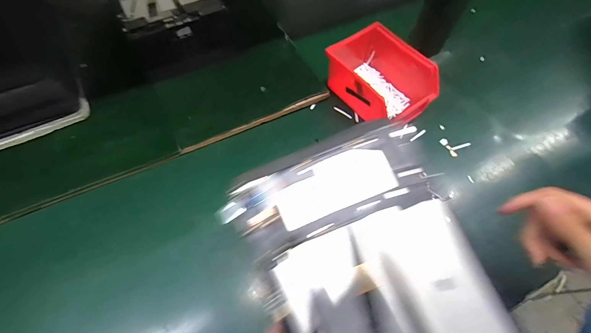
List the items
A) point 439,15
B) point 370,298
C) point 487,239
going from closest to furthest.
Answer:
point 370,298 < point 487,239 < point 439,15

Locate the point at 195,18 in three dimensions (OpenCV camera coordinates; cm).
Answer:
(-15.0, -22.3, 41.9)

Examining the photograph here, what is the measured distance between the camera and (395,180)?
0.219 meters

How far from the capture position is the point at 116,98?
433 millimetres

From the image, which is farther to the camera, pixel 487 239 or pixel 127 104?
pixel 127 104

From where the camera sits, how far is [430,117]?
43.1 centimetres

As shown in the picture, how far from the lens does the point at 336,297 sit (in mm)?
197

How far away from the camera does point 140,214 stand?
43.9 centimetres

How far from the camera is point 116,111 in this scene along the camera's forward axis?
42.2cm

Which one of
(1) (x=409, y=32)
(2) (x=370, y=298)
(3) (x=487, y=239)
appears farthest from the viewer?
(1) (x=409, y=32)

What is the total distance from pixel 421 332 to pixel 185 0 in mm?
516

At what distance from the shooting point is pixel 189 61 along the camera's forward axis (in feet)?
1.461

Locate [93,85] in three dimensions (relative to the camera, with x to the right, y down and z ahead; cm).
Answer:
(-32.6, -13.0, 44.9)

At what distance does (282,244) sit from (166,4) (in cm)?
42.7

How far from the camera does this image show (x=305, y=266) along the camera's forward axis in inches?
8.08

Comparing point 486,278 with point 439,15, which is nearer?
point 486,278

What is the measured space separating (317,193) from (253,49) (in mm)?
371

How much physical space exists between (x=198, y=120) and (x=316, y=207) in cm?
26.6

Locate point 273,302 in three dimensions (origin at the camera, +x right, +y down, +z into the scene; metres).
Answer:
(-0.015, 0.095, 0.195)

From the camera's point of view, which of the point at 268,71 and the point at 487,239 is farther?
the point at 268,71

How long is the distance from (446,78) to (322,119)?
0.994ft

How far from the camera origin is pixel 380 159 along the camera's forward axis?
225mm

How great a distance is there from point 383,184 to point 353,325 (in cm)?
10.4
